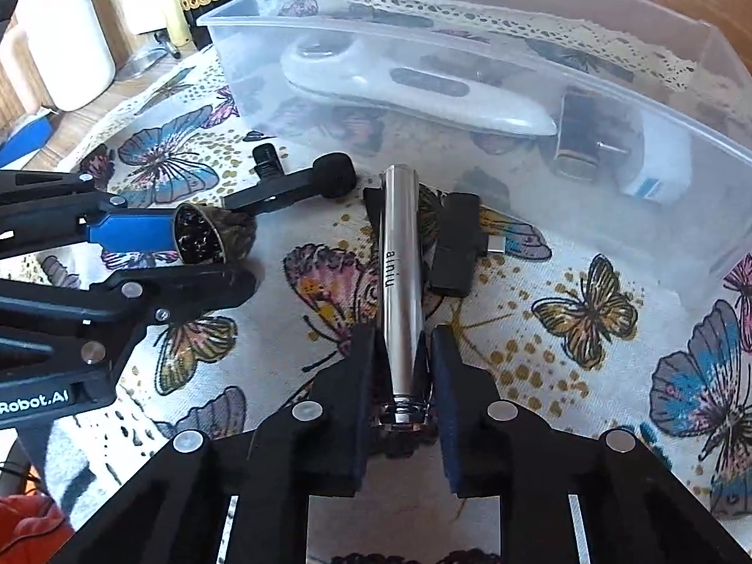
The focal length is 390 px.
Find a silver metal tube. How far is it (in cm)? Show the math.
Pixel: (400, 310)
Opposite edges: (380, 297), (421, 297)
Size in pixels = 421 - 380 = 41 px
Physical size ≈ 1.3 cm
Distance from the camera = focal length * physical size / size in pixels = 390 * 1.3 / 41 = 12.4 cm
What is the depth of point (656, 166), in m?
0.100
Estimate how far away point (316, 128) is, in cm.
17.4
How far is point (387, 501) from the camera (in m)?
0.094
